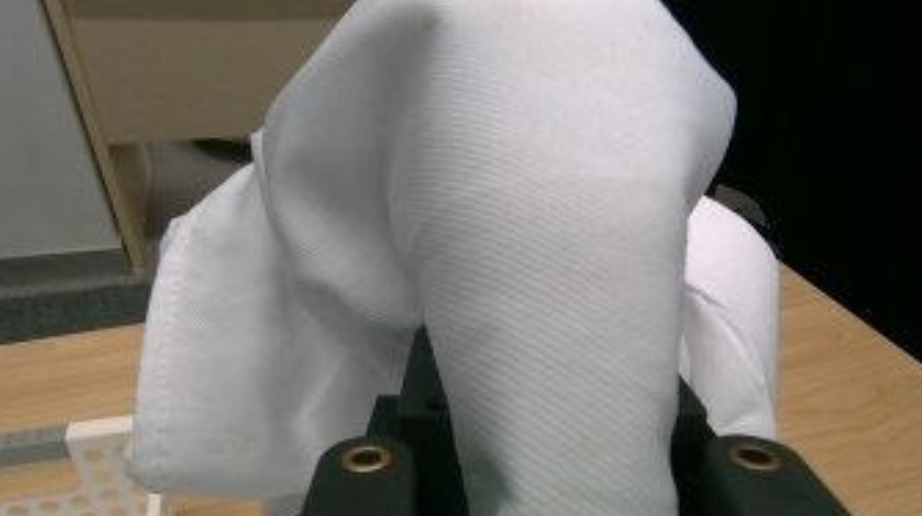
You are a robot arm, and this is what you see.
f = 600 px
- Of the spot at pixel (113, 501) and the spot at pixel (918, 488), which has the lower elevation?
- The spot at pixel (918, 488)
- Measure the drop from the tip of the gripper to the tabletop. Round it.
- Approximately 9 inches
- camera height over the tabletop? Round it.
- Approximately 12 inches
